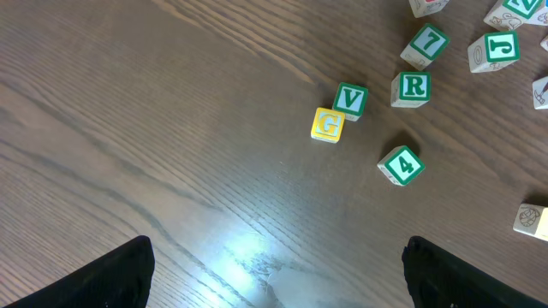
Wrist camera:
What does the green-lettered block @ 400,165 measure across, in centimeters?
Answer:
3.4 cm.
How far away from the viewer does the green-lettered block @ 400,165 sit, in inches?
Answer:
10.9 in.
